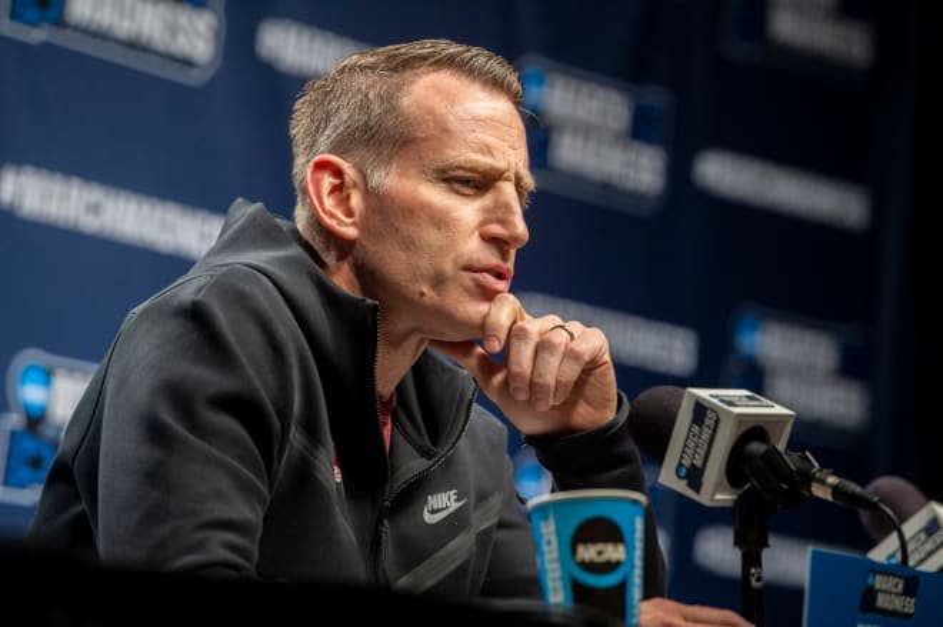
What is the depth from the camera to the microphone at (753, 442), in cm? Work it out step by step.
Edges: (633, 401), (877, 503)
Real span across the line of sight ≈ 17.8 cm
Span in the image = √((877 - 633)² + (503 - 401)²) = 264 px
Focal length ≈ 4670 px
Distance from the camera = focal length · real span / span in the image = 4670 · 17.8 / 264 = 314.9 cm
